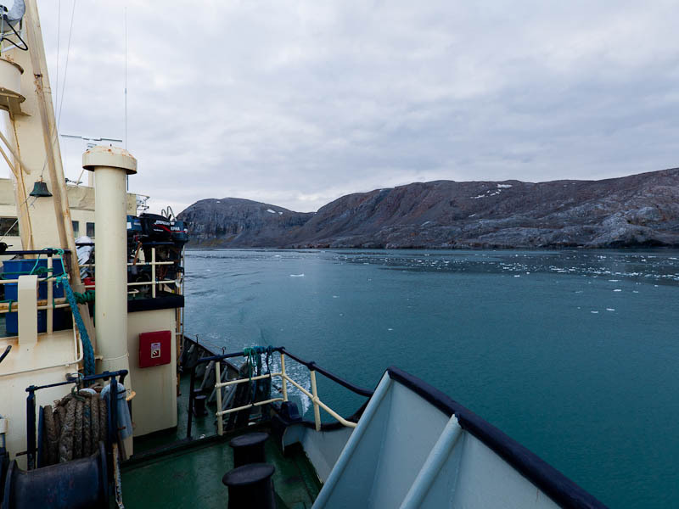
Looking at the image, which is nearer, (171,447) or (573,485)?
(573,485)

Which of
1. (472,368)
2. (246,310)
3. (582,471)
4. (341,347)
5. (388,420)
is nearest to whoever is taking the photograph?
(388,420)

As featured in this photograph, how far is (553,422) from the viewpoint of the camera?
39.0 feet

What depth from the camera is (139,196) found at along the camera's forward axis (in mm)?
16812

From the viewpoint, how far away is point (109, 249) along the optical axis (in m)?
4.77

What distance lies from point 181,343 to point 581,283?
47738 millimetres

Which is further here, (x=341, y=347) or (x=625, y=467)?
(x=341, y=347)

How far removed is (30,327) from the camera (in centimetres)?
484

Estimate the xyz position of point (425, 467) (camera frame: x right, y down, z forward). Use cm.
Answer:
(56, 139, 234)

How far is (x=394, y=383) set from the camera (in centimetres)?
315

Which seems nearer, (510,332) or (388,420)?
(388,420)

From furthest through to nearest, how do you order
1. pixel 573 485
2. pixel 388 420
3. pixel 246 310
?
pixel 246 310 → pixel 388 420 → pixel 573 485

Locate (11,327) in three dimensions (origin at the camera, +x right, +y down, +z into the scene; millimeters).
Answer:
(-4773, 1056, 5215)

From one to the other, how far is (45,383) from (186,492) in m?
2.06

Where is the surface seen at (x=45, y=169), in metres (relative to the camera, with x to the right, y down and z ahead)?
(-5.46, -1.58, 6.65)

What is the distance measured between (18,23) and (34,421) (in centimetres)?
571

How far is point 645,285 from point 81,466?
52.4 metres

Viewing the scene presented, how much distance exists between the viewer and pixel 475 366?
16.9 m

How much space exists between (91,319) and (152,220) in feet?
6.75

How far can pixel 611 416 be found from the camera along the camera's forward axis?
12.2m

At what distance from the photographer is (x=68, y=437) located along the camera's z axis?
3527mm

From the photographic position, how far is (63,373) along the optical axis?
13.9 feet

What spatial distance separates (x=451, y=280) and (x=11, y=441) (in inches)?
1965
